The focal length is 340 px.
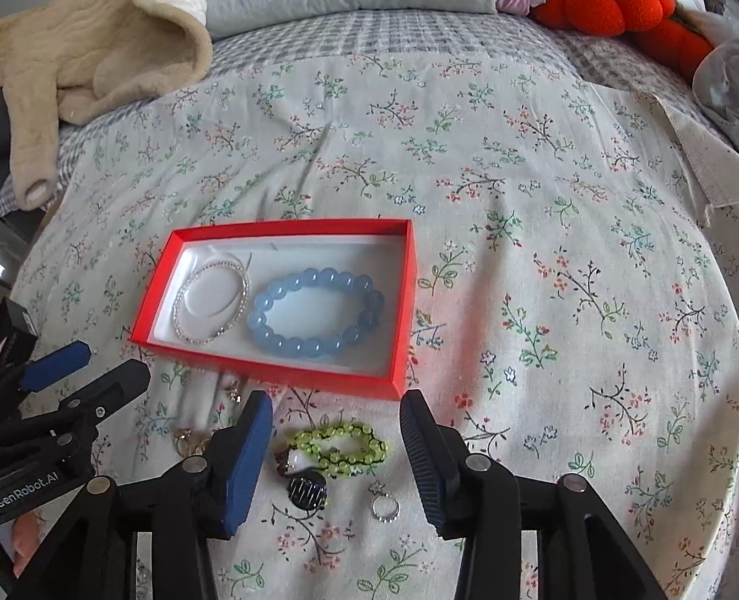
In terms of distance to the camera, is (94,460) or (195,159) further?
(195,159)

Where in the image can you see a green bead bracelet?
[342,446]

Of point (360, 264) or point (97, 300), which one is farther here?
point (97, 300)

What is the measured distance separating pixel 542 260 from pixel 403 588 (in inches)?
9.43

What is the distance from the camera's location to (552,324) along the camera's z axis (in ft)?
0.68

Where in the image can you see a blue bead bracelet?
(315, 316)

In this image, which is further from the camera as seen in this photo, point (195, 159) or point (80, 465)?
point (195, 159)

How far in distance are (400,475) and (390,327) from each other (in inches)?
3.50

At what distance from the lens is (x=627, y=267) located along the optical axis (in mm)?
213

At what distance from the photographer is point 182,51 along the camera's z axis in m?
0.44

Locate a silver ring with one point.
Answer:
(383, 506)

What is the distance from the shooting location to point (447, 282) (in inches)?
9.28

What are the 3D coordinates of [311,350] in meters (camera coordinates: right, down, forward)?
(-0.031, 0.028, 0.181)

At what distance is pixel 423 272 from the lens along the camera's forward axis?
0.24 metres

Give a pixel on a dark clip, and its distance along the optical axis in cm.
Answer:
(306,492), 17.6 cm

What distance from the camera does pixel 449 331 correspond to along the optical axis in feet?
0.72

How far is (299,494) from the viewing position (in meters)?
0.18

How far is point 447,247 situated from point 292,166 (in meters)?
0.18

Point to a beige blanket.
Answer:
[90, 46]

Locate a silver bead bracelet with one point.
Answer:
(210, 300)

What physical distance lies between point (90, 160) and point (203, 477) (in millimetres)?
724

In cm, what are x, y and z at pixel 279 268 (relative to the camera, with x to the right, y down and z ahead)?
(-5.9, -2.1, 21.8)

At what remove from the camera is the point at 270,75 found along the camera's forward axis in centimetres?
36.6
